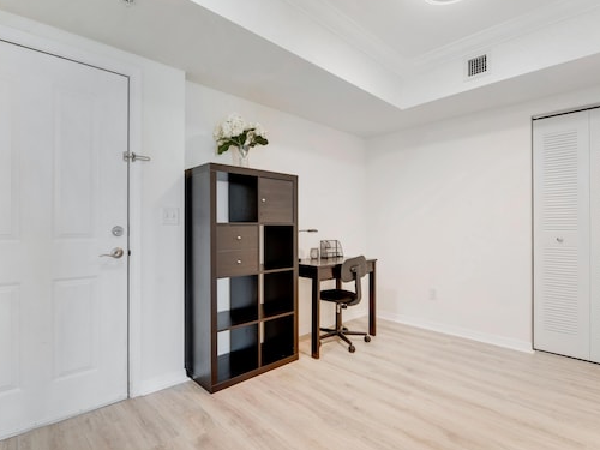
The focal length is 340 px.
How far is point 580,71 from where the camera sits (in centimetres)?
264

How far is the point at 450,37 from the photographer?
2824mm

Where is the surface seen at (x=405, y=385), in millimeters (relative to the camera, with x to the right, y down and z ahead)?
(746, 1149, 2445)

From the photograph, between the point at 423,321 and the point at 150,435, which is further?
the point at 423,321

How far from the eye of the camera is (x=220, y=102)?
2.88 metres

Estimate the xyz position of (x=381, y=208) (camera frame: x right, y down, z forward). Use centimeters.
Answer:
(100, -20, 431)

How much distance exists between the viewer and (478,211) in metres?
3.53

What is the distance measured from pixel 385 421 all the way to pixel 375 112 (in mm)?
2701

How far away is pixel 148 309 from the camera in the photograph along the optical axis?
2.30m

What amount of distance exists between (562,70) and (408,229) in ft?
6.50

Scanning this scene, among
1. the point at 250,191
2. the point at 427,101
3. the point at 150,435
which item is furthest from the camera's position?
the point at 427,101

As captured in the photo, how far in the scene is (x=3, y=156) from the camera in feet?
5.87

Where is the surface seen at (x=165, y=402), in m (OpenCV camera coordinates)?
(-0.87, 1.15, 2.16)

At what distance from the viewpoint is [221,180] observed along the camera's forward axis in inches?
111

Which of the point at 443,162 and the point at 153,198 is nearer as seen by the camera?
the point at 153,198

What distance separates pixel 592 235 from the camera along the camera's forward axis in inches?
115

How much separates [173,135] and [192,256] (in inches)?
34.9

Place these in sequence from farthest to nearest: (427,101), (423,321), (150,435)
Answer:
(423,321) > (427,101) > (150,435)

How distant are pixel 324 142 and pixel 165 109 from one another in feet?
6.25

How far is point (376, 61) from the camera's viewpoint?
3.06 meters

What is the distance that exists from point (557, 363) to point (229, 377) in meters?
2.71

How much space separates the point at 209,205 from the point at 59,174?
0.88 metres
